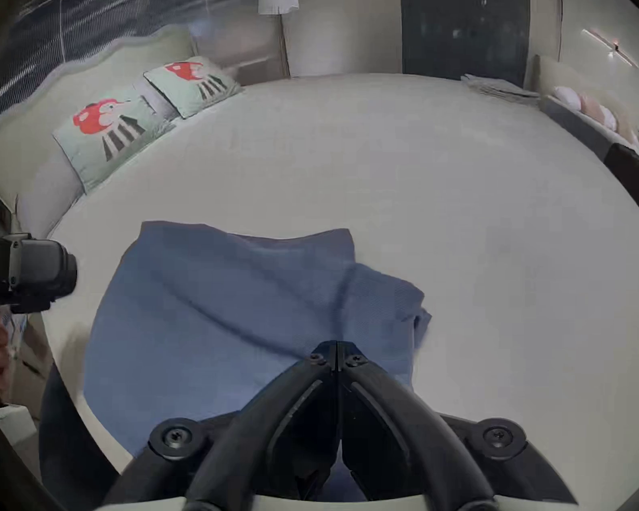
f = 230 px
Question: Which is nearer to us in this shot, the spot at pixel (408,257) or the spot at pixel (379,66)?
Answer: spot at pixel (408,257)

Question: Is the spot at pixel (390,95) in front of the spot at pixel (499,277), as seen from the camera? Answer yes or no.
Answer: no

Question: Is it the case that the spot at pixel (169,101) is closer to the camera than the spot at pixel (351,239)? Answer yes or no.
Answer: no

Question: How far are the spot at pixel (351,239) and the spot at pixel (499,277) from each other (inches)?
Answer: 4.9

